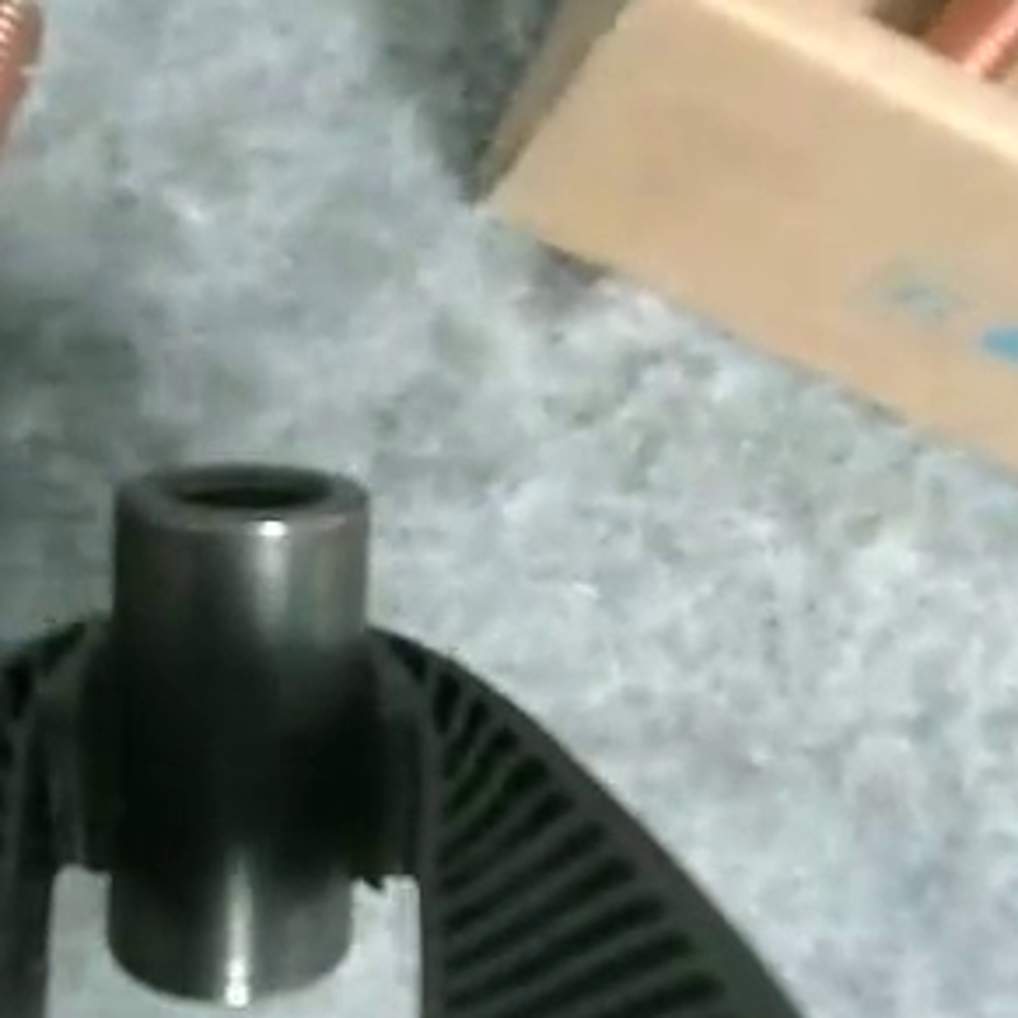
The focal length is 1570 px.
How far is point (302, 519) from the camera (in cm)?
11.0
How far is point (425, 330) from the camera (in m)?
0.16
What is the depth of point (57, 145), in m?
0.16
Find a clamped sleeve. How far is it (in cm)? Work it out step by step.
Pixel: (236, 564)
Endpoints: (213, 468), (251, 998)
Size in the image = √((251 - 213)² + (998 - 468)²) = 531 px
Actual size ≈ 3.8 cm
Depth = focal length × actual size / size in the image = 1570 × 3.8 / 531 = 11.2 cm
